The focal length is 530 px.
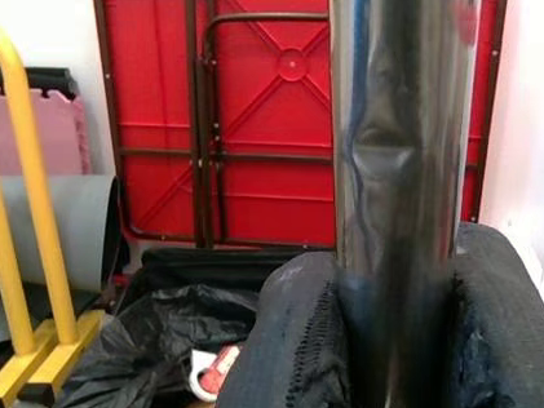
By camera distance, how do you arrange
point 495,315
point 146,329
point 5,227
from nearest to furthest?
point 495,315, point 146,329, point 5,227

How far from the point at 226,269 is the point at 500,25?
0.713 m

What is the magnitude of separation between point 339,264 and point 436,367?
22 mm

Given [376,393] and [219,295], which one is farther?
[219,295]

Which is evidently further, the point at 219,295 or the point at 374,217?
the point at 219,295

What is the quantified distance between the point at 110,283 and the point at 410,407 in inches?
53.58

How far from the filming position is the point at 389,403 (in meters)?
0.077

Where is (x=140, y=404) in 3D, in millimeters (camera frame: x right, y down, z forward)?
(-176, 271, 720)

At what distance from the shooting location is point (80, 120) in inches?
50.88

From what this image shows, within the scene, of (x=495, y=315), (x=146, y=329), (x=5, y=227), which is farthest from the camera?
(x=5, y=227)

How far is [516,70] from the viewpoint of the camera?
1096mm

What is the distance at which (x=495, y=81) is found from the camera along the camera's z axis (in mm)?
1037

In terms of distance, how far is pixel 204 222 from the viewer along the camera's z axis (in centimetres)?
121.0

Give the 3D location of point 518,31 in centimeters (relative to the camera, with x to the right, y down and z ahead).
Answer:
(52.0, -36.5, 107.3)

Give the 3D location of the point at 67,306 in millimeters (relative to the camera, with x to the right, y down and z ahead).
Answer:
(-425, 216, 1140)

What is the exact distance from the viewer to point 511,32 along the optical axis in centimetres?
107.6

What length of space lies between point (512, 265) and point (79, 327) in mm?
1267

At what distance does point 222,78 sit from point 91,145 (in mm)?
405

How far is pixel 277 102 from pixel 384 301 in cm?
110.7

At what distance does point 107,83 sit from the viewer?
1.208 m

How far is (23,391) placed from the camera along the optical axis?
40.54 inches

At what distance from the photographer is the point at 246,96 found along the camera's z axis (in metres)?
1.163
